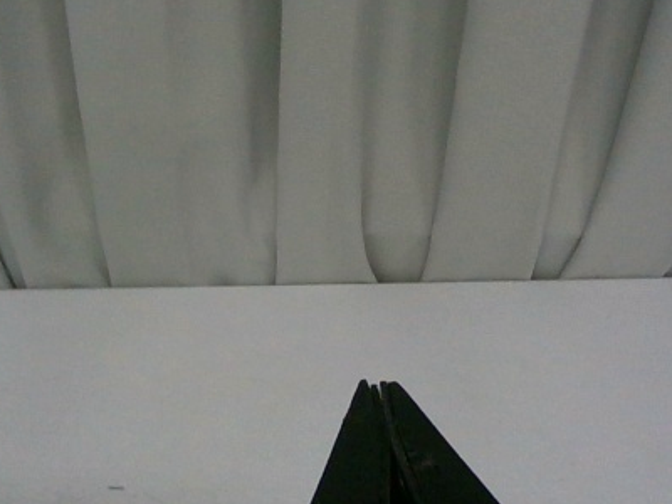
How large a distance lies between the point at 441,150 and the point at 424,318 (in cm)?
14.3

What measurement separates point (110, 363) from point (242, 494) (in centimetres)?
16.6

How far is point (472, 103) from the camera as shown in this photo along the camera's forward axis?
0.496 m

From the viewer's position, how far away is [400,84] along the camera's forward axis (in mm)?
497

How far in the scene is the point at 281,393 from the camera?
490 mm

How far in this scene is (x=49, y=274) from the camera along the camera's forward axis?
0.580m

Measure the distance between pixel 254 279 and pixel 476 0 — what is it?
0.291 meters

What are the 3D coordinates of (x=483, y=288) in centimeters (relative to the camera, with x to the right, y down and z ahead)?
(13.2, 3.3, 61.4)

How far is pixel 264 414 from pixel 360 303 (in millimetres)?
156

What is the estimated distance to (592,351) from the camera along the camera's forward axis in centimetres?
54.2

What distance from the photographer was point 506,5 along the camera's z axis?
0.457 meters

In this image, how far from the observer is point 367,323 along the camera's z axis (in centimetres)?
56.5

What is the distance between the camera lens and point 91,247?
1.857 feet

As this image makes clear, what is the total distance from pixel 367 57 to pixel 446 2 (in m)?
0.066

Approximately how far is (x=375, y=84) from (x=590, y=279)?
11.37 inches

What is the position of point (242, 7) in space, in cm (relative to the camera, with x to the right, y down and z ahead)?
(-6.4, -16.8, 45.3)

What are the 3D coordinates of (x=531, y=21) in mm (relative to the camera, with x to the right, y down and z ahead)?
(134, -159, 464)

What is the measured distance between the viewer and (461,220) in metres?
0.563
